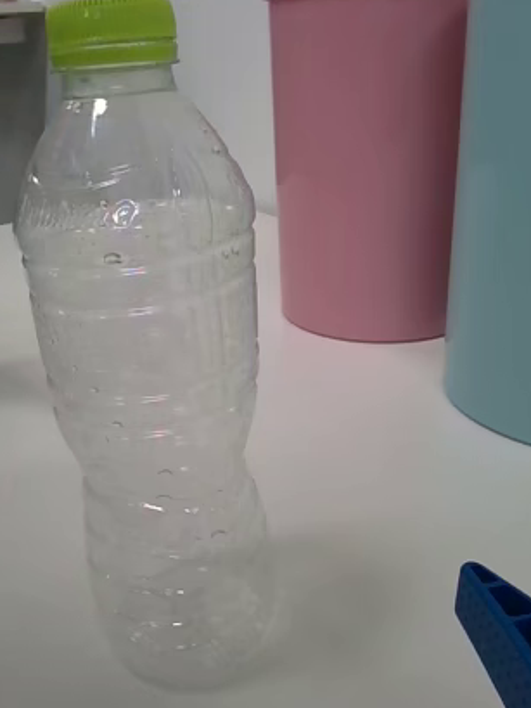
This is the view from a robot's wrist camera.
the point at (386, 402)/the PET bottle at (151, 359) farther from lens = point at (386, 402)
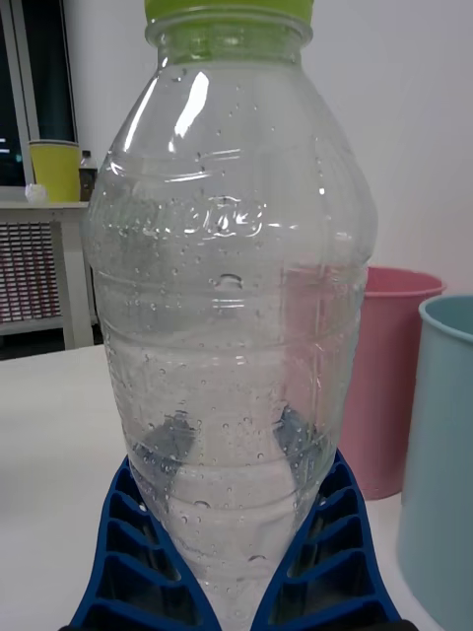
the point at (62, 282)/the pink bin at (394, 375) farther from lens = point at (62, 282)
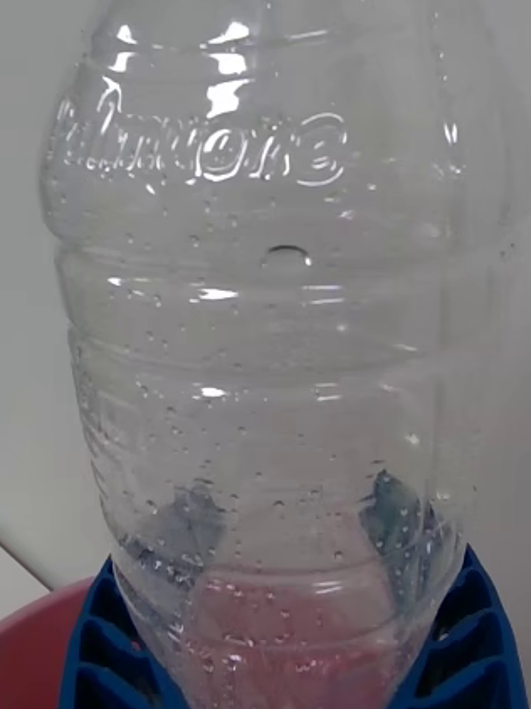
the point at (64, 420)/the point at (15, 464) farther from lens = point at (15, 464)
